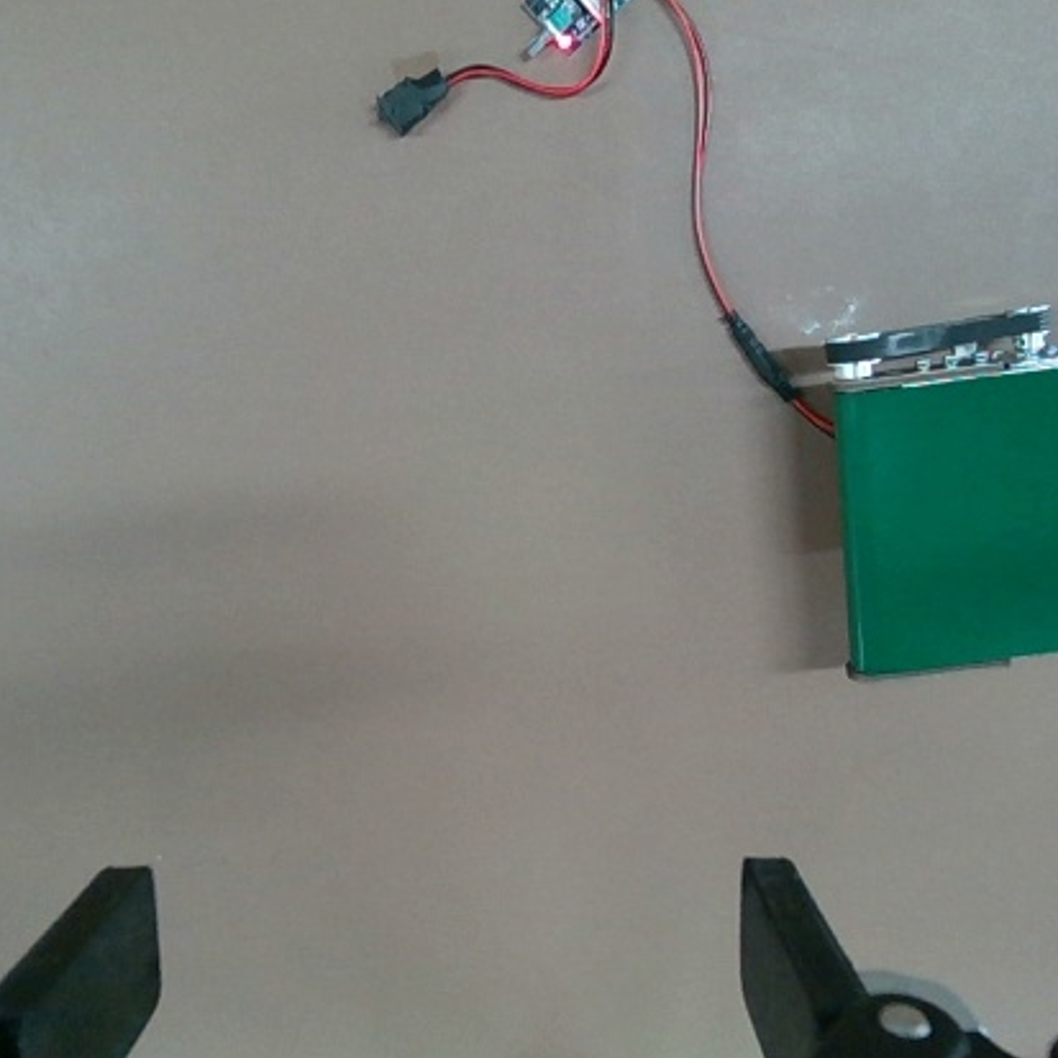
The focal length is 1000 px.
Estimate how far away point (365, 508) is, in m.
0.567
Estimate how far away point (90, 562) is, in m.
0.574
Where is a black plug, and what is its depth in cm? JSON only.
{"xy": [411, 101], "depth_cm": 50.9}
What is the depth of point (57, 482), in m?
0.563
